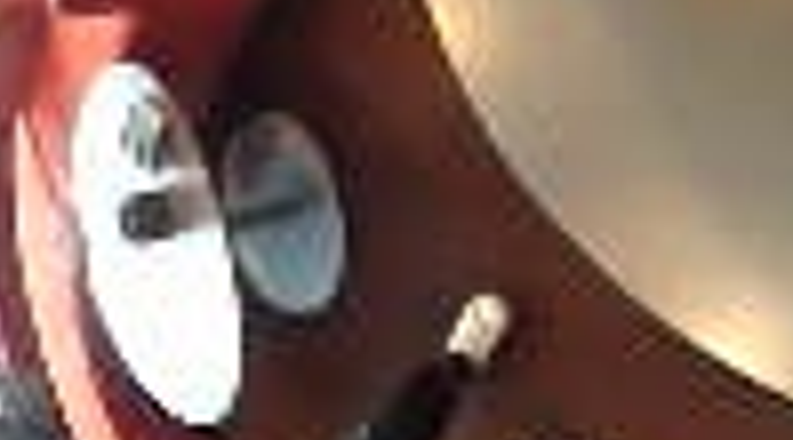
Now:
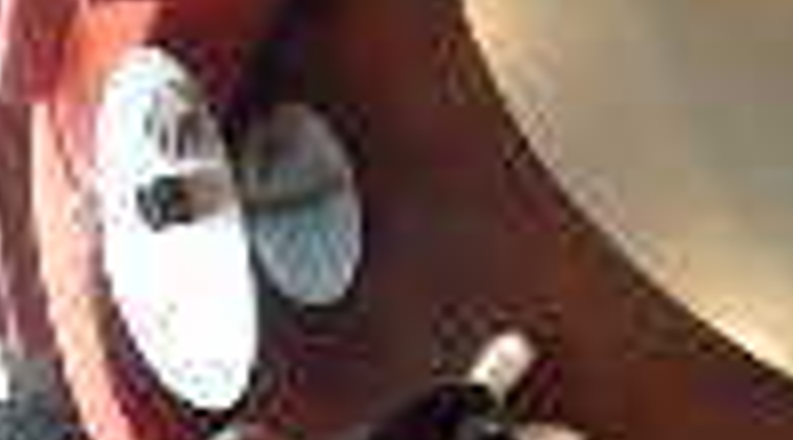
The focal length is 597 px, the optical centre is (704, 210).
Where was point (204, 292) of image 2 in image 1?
[188, 305]
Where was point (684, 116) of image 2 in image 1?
[665, 128]
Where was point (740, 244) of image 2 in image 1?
[726, 257]
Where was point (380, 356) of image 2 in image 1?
[369, 364]
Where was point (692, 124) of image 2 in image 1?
[673, 136]
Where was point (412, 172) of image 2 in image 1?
[395, 178]
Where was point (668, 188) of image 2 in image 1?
[651, 201]
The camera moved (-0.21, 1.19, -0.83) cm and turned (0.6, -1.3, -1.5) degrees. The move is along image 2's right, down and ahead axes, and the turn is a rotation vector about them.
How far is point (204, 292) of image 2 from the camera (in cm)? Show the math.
Match in image 1: (188, 305)
Lens distortion: too large to triangulate
Depth ≈ 110.7 cm
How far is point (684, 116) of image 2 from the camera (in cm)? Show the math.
Match in image 1: (665, 128)
Lens distortion: small
With the camera's turn undone = (665, 128) rotated by (-0.6, 1.3, 1.5) degrees = (681, 134)
Parallax in y = 134 - 116 = 18 px
Pixels from centre = 134 - 210 = -76 px
Depth = (focal length · move down - pixels from centre · move ahead) / parallax = (597 · 1.19 - (-76) · (-0.83)) / 18 = (710.43 - 63.08) / 18 = 647.35 / 18 = 36.0 cm
